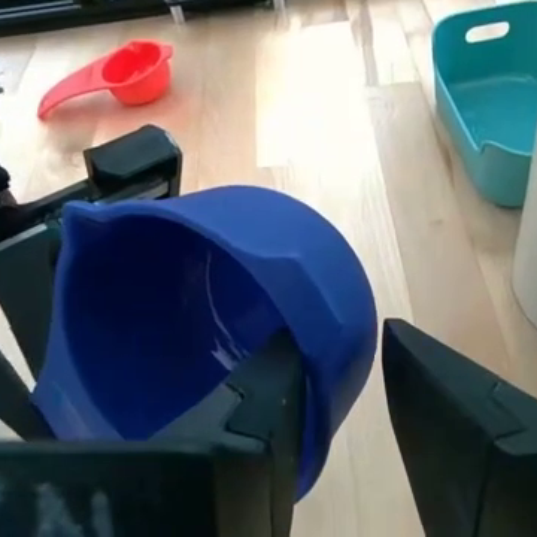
1. Which border of the frame, right or left, lies furthest from the red cup at (x=112, y=78)?
Right.
2. If the camera were rotated 180 degrees about its viewing axis, would the red cup at (x=112, y=78) appear to the right of the gripper?
Yes.
